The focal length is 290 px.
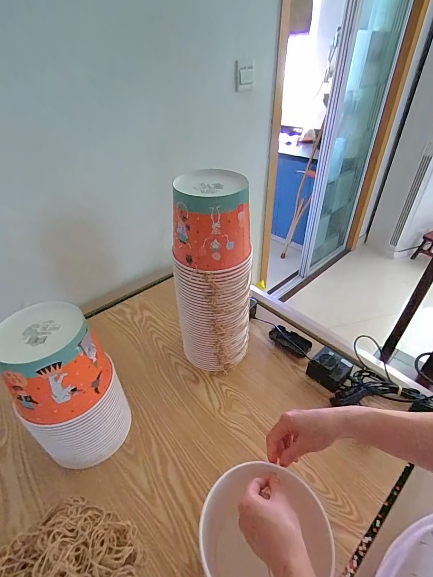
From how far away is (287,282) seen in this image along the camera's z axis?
227.3 cm

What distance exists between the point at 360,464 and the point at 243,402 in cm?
24.2

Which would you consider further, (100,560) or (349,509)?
(349,509)

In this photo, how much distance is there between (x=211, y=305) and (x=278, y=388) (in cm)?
26.1

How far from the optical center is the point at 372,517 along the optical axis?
47.8 cm

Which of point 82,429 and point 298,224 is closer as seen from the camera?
point 82,429

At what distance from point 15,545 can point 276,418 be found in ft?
1.56

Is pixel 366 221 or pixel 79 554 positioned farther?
pixel 366 221

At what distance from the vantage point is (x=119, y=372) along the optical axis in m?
0.71

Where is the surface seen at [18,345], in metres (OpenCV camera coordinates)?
(-0.285, 0.083, 0.417)

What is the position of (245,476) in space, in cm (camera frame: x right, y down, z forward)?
(4.1, 27.1, 41.7)

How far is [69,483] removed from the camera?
20.46 inches

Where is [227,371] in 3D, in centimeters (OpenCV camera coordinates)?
(2.7, 20.2, 70.3)

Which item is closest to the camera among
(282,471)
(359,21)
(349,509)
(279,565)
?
(279,565)

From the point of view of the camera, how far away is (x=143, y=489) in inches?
20.18

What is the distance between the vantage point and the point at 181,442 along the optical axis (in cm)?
57.9

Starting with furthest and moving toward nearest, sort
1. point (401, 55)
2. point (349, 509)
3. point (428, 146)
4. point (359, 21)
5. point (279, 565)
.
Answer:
point (428, 146) → point (401, 55) → point (359, 21) → point (349, 509) → point (279, 565)

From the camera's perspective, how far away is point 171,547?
1.471ft

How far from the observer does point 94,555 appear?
42.1cm

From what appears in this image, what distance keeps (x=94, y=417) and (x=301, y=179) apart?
2.27 m

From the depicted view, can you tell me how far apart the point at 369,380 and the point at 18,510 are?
727 mm

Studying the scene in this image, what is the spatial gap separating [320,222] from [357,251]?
63.6 centimetres

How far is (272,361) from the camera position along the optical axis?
2.401 ft
